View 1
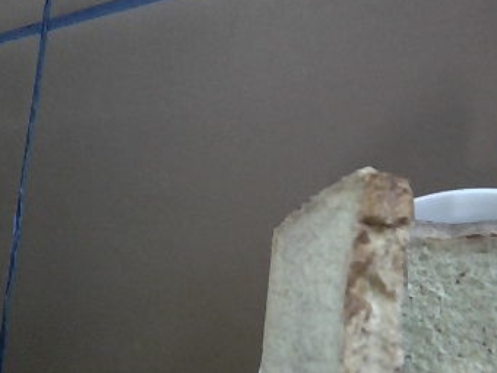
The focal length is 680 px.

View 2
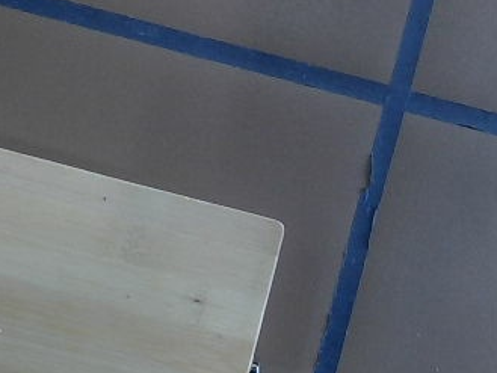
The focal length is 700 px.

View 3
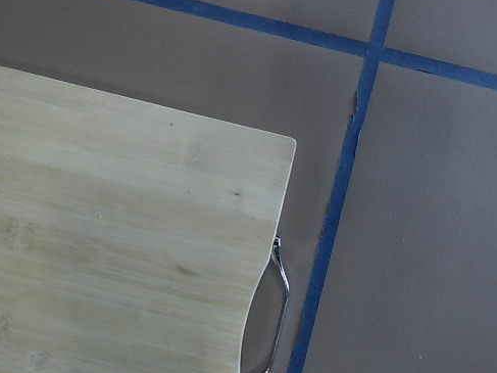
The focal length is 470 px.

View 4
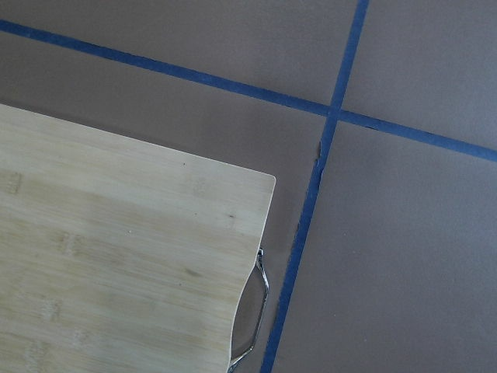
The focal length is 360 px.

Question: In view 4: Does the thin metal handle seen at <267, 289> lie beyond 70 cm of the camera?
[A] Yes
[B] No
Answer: [B]

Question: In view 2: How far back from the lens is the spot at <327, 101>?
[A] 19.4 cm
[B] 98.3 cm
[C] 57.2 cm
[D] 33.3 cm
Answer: [D]

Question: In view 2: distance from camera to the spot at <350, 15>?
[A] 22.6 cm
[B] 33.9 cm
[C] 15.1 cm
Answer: [B]

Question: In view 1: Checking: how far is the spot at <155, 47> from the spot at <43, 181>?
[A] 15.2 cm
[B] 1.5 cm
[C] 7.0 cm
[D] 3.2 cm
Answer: [A]

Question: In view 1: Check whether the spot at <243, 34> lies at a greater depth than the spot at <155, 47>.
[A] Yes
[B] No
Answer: [B]

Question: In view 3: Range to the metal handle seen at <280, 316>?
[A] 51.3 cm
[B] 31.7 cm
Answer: [B]

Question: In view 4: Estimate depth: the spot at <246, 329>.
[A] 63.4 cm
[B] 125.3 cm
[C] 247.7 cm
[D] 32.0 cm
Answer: [D]

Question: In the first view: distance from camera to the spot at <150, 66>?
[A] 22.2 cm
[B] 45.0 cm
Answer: [B]

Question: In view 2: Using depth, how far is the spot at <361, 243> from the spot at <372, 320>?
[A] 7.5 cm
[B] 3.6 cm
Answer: [B]

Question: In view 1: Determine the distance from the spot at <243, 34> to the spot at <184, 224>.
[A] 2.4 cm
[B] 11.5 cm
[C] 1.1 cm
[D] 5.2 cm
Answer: [B]

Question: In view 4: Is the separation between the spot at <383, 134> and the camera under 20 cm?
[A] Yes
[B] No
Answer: [B]

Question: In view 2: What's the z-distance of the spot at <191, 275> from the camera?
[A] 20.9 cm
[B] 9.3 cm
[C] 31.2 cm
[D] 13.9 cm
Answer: [C]

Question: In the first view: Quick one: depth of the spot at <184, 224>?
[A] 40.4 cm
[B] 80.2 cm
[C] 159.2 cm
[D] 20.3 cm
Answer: [A]

